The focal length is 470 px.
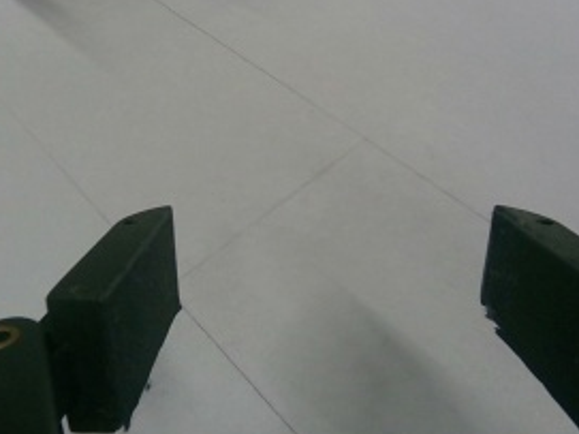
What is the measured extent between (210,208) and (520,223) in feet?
0.333

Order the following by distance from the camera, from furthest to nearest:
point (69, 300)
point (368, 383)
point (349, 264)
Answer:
point (349, 264) → point (368, 383) → point (69, 300)

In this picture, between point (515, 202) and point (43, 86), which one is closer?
point (515, 202)

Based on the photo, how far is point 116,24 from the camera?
0.736ft

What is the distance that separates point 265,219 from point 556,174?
0.359 feet

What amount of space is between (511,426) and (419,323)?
0.034 metres

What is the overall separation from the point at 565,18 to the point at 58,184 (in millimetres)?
250

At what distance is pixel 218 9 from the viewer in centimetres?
23.3

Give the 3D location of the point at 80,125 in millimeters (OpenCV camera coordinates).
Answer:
(-83, -37, 183)

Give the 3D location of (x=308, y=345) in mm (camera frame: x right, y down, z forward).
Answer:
(5, 36, 132)

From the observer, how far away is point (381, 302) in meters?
0.140

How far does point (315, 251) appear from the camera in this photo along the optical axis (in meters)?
0.151

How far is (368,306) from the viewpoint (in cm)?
13.9

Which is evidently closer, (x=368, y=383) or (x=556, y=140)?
(x=368, y=383)

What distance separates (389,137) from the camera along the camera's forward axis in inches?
7.13

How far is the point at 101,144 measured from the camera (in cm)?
17.7

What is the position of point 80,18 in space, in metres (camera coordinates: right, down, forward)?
(-0.104, -0.099, 0.228)

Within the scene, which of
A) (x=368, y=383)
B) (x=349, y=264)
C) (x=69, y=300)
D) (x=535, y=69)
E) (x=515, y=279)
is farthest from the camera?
(x=535, y=69)

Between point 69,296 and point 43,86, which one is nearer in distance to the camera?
point 69,296

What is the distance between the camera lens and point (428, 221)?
0.519 ft

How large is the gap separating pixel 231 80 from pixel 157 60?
0.037 meters

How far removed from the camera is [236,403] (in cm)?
12.3

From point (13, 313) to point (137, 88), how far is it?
10.4 cm
